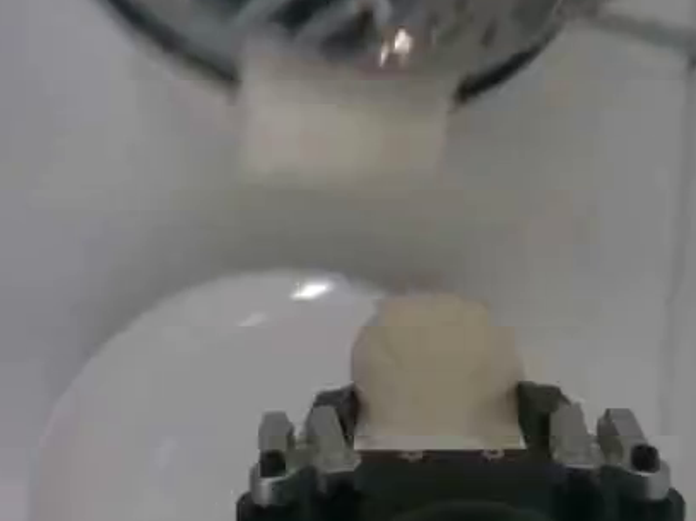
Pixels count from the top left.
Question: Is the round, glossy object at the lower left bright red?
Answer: No, the round, glossy object at the lower left is white.

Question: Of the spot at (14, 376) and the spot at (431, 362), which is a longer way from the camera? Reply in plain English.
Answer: Checking the spot at (14, 376) against the spot at (431, 362), the farther from the camera turns out to be the spot at (14, 376).

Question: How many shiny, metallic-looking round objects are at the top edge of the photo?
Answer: Just one.

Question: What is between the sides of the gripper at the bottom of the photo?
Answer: A pale beige piece with a rounded top sits between the gripper's sides, though it isn't clear what it is.

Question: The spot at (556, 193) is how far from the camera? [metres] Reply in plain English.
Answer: Relative to the camera, the spot at (556, 193) sits at a depth of 0.441 m.

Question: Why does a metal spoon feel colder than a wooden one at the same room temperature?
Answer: Metal conducts heat away from your hand faster than wood does.

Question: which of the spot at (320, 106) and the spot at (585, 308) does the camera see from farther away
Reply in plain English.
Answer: Ranking the spot at (320, 106) and the spot at (585, 308) by depth, the farther comes out as the spot at (585, 308).

